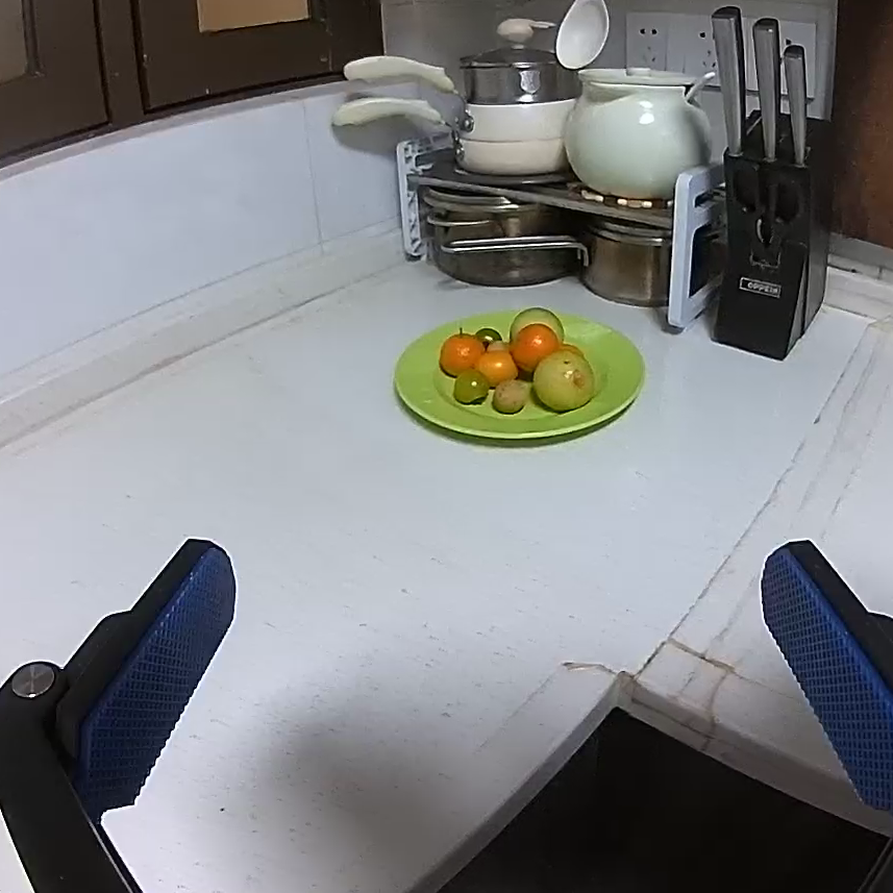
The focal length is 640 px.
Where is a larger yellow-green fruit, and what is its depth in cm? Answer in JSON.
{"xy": [564, 380], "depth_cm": 50.1}
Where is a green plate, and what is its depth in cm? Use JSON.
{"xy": [616, 398], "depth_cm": 52.1}
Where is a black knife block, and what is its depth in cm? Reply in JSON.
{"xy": [772, 261], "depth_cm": 57.1}
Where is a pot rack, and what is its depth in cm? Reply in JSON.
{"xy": [559, 198], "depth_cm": 66.8}
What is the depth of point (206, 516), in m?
0.427
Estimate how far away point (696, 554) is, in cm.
38.3
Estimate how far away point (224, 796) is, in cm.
24.1
